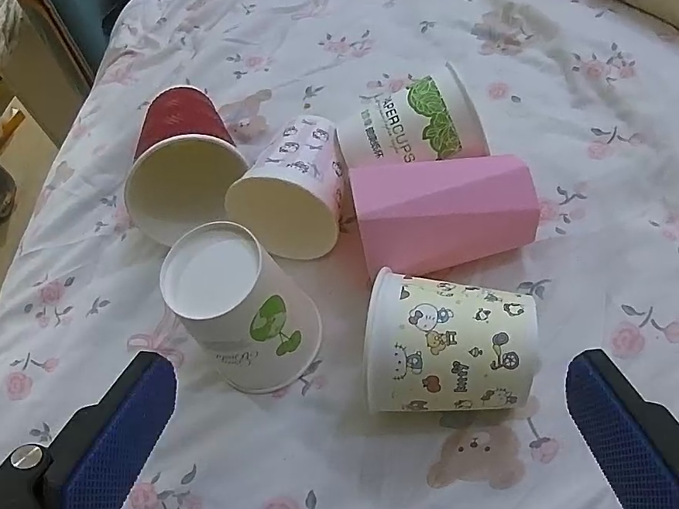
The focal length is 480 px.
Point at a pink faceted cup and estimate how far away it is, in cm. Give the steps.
Pixel: (444, 208)
Opposite edges: (442, 160), (450, 267)
Apparent size = sqrt((450 - 442)**2 + (267 - 160)**2) = 107 px
Physical size ~ 5.7 cm
Distance = focal length * physical size / apparent size = 480 * 5.7 / 107 = 25.6 cm
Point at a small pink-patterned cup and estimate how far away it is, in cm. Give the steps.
Pixel: (289, 193)
Opposite edges: (262, 153), (340, 222)
Apparent size = sqrt((340 - 262)**2 + (222 - 153)**2) = 104 px
Physical size ~ 6.2 cm
Distance = focal length * physical size / apparent size = 480 * 6.2 / 104 = 28.6 cm
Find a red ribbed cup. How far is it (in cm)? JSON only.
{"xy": [181, 170], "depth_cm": 28.4}
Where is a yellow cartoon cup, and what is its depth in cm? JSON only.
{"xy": [452, 348], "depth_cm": 18.7}
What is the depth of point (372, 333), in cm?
19.1
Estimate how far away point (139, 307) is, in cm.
29.6
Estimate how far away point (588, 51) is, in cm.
35.1
